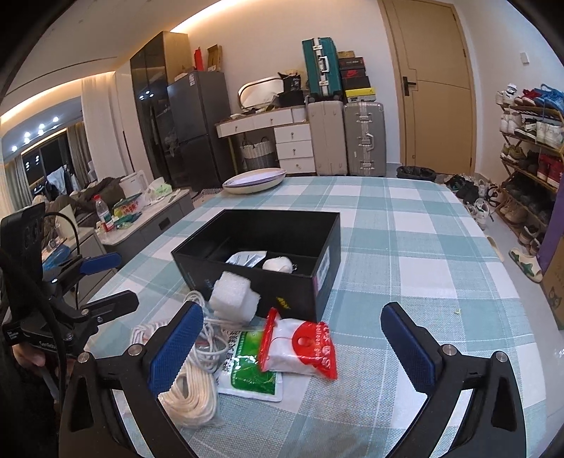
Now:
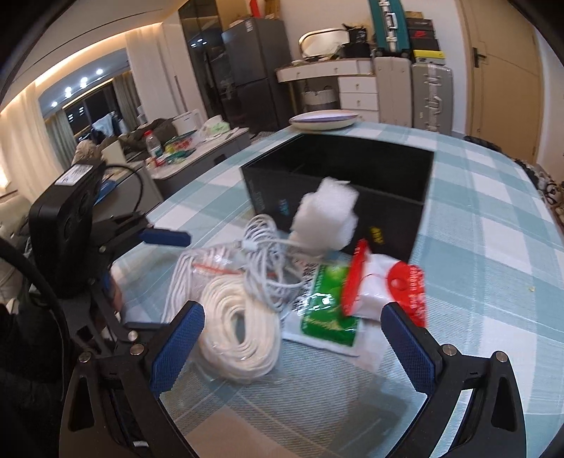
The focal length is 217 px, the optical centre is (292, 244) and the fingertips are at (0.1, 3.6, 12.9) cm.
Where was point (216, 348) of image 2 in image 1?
[168, 403]
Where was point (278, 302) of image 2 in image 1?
[210, 365]
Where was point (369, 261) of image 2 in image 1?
[277, 326]
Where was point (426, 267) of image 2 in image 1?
[338, 319]
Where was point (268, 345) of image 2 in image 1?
[206, 398]
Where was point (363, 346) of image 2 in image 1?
[283, 393]
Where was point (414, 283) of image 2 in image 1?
[318, 338]
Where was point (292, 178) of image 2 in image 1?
[210, 262]
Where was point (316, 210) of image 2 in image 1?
[219, 297]
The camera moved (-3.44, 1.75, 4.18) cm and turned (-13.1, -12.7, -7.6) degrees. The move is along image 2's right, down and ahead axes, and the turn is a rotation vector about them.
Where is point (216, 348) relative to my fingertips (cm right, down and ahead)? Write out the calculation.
Same point in image 1: (168, 403)
Lens distortion: too large to triangulate
Estimated depth ≈ 11.5 cm
Right of the camera ≈ -4.6 cm
Down from the camera ≈ 6.3 cm
Offset = (right, down, depth) − fingertips = (-4.6, 6.3, 11.5) − (0.1, 3.6, 12.9) = (-4.7, 2.7, -1.4) cm
Would the fingertips close on that exact spot? no
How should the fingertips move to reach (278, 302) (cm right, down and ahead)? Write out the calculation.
Same point in image 1: (210, 365)
Lens distortion: too large to triangulate
Estimated depth ≈ 15.0 cm
Right of the camera = (x − centre x) × depth ÷ focal length = (278 − 292) × 15.0 ÷ 217 = -1.0 cm
Down from the camera = (y − centre y) × depth ÷ focal length = (302 − 244) × 15.0 ÷ 217 = 4.0 cm
Offset = (right, down, depth) − fingertips = (-1.0, 4.0, 15.0) − (0.1, 3.6, 12.9) = (-1.1, 0.4, 2.1) cm
Would the fingertips close on that exact spot? no
